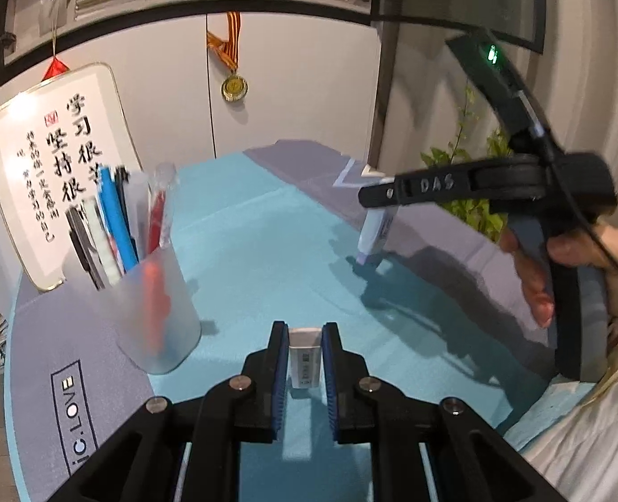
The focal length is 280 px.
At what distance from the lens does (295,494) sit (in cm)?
11.2

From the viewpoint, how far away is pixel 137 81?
417 mm

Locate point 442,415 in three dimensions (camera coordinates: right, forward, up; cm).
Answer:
(3.7, 5.9, -4.5)

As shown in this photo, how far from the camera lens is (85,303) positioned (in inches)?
8.07

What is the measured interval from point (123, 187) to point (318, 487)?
0.221 meters

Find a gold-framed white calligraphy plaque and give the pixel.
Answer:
(39, 184)

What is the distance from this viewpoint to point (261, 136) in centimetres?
68.3

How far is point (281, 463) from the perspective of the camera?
5.04 inches

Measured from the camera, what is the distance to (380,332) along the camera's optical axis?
0.679ft

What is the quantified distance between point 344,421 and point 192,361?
0.511 ft

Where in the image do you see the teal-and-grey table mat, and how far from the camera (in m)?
(261, 247), 0.282 m

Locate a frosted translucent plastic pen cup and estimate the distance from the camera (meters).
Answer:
(159, 318), 0.145 meters

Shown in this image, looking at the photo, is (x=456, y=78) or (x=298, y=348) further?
(x=456, y=78)

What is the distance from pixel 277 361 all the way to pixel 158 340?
108mm

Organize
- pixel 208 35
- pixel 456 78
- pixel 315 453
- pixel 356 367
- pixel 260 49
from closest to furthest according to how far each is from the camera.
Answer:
pixel 356 367
pixel 315 453
pixel 208 35
pixel 260 49
pixel 456 78

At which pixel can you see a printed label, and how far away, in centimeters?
[305, 357], 12.7 centimeters

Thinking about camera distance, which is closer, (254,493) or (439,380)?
(254,493)

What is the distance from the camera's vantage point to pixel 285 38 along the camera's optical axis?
539mm

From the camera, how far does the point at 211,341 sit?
19.5cm

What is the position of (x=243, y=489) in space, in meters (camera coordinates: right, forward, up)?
(-0.039, 0.112, -0.140)

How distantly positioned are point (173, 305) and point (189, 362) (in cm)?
5.5
